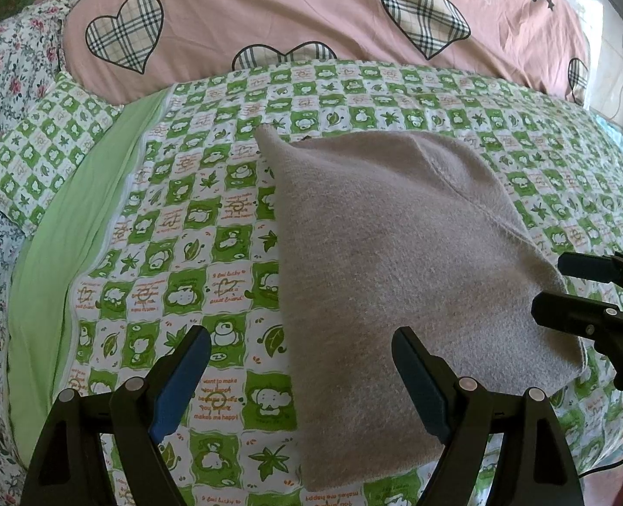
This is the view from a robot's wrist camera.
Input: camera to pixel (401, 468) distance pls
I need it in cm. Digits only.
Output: 11.3
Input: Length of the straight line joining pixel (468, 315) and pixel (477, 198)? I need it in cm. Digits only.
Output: 11.9
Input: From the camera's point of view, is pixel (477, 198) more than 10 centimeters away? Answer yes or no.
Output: yes
